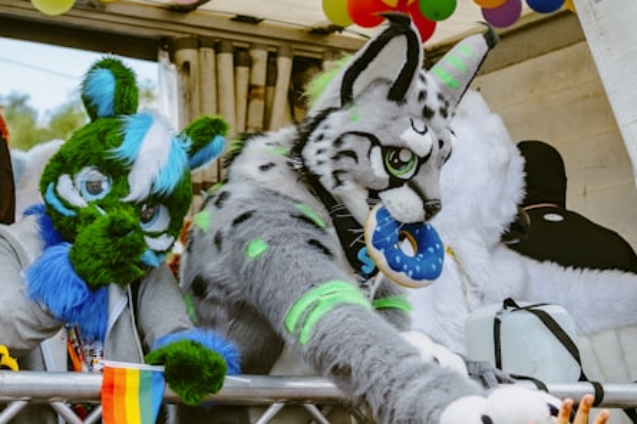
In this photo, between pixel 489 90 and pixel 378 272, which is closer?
pixel 378 272

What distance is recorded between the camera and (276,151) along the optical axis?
7.98ft

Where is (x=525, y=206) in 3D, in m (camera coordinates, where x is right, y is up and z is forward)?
(0.58, 0.01, 3.45)

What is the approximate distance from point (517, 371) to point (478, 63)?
69 centimetres

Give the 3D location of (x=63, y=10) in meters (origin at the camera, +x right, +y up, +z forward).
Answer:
(-0.89, 0.70, 4.30)

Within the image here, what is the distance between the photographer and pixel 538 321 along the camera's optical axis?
9.07 feet

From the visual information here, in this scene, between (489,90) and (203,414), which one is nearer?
(203,414)

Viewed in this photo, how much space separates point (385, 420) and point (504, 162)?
164cm

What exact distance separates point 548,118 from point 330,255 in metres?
1.73

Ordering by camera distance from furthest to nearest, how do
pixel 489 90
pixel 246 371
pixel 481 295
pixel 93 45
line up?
pixel 93 45, pixel 489 90, pixel 481 295, pixel 246 371

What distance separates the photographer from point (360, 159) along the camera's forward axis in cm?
231

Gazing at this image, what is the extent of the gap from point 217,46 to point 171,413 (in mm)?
3095

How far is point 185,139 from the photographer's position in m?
2.44

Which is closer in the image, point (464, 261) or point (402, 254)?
point (402, 254)

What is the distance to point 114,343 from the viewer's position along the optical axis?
2.24 m

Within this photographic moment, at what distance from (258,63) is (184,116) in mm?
404

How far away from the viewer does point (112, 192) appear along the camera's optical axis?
2251mm

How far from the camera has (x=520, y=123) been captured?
3.89 meters

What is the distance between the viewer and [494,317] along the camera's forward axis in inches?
111

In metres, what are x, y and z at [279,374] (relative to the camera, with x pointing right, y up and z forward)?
(-0.07, -0.30, 2.28)

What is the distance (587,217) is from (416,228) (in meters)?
1.38

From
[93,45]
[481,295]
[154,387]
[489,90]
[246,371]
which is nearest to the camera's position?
[154,387]

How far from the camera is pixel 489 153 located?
3.43m
